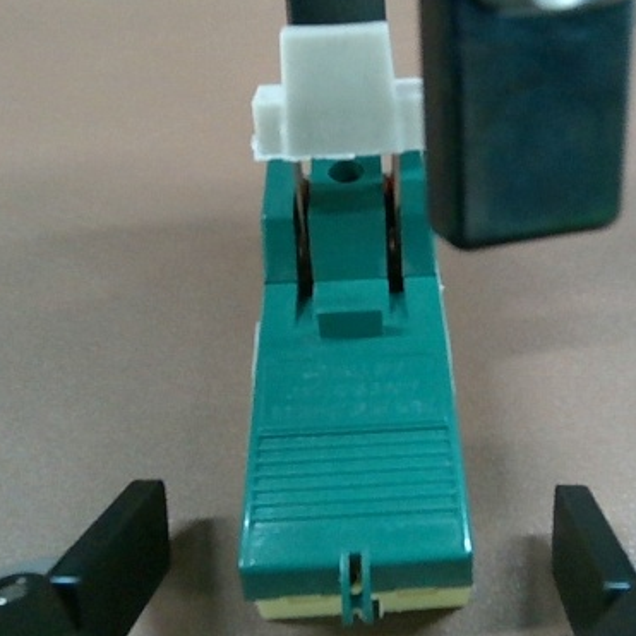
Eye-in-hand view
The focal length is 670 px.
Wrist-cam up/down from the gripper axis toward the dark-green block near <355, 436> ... Up.
